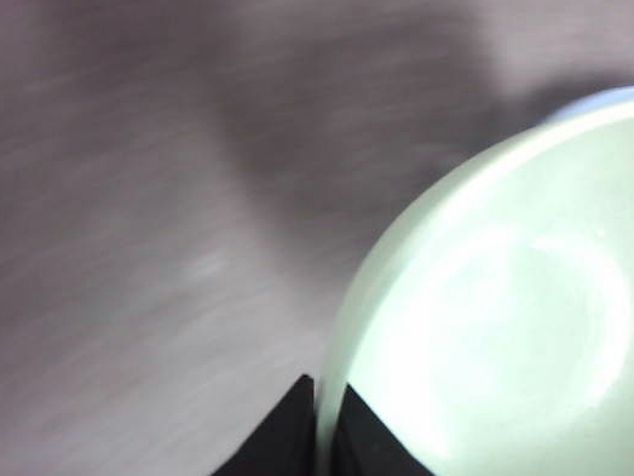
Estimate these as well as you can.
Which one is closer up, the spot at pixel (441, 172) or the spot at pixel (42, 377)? the spot at pixel (42, 377)
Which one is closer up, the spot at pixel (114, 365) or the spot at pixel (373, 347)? the spot at pixel (373, 347)
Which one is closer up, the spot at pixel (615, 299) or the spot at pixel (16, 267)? the spot at pixel (615, 299)
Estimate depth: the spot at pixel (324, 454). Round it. approx. 10 cm
